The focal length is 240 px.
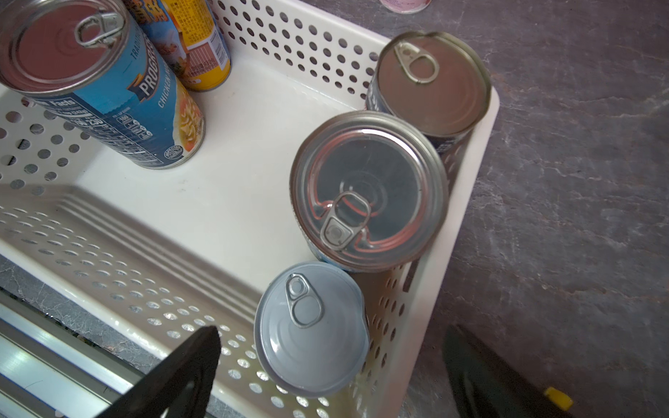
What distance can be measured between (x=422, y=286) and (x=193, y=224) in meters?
0.210

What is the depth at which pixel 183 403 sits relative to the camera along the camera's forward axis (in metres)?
0.079

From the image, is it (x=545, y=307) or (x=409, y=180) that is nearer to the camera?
(x=409, y=180)

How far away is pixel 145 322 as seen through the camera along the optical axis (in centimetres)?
14.2

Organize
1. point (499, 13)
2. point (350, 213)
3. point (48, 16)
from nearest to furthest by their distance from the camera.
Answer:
point (350, 213), point (48, 16), point (499, 13)

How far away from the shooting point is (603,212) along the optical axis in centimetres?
25.6

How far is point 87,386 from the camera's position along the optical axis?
19.6cm

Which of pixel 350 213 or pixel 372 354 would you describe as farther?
pixel 372 354

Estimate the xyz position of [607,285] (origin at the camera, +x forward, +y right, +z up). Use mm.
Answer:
(239, 258, -67)

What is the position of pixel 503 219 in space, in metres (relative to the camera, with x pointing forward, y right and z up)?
(0.250, 0.170, -0.010)

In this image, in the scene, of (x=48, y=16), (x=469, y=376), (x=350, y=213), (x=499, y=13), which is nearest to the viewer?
(x=469, y=376)

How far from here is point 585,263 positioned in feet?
0.796

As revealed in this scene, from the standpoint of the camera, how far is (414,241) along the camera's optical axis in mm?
128

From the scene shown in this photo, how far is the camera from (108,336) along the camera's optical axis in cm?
20.8

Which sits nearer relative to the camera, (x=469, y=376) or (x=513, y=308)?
(x=469, y=376)

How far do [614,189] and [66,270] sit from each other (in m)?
0.478

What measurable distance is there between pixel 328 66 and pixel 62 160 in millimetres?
267

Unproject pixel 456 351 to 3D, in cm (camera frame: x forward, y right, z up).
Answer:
(9.2, 4.4, -4.9)

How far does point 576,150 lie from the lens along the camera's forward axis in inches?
10.74

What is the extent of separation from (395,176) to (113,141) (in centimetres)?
22.1

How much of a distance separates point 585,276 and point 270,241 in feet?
0.993

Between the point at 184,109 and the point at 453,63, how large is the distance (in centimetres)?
22.1

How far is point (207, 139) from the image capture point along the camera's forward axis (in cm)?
25.3
